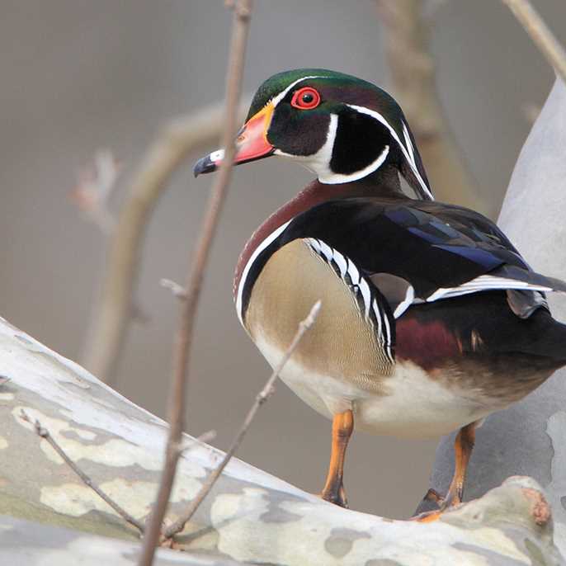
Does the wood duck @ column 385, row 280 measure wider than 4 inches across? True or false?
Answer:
True.
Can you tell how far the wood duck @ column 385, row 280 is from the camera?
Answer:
Approx. 38.3 inches.
